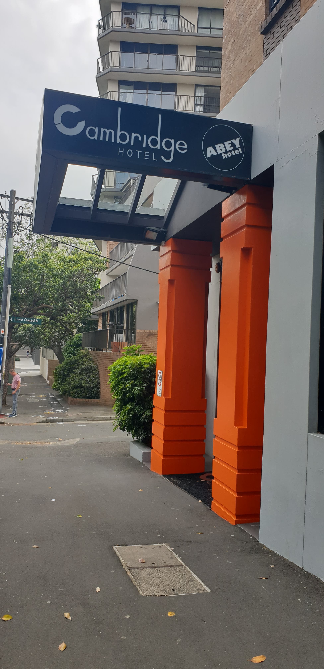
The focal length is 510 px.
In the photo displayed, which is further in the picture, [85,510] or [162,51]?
[162,51]

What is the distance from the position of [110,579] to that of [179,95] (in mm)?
35503

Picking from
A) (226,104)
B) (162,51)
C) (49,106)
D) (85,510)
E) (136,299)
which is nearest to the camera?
(49,106)

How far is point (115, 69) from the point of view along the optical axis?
113ft

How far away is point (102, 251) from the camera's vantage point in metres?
36.5

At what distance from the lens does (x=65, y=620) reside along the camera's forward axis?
3623mm

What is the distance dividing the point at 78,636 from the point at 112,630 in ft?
0.76

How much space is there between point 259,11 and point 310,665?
8.48 m

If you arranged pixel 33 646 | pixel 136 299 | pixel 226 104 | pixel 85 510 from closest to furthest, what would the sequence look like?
1. pixel 33 646
2. pixel 85 510
3. pixel 226 104
4. pixel 136 299

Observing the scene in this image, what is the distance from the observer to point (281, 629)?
11.6ft

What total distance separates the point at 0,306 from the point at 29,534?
2367cm

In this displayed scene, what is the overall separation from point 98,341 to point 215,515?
20.9 meters

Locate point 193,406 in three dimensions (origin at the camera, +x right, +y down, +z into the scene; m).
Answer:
(0.55, 1.23, 8.72)

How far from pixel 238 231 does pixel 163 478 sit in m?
4.38

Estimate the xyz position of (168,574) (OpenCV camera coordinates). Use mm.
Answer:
(53, 2112, 4461)

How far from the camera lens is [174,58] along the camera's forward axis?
34.5m

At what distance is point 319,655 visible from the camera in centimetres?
324

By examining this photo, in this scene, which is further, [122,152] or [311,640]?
[122,152]

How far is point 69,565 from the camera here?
15.2 ft

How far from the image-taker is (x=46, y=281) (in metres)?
25.1

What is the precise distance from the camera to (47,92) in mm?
5223

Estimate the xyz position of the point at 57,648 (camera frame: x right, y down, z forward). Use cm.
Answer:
(-67, 202, 327)

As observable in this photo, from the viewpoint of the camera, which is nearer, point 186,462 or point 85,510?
point 85,510
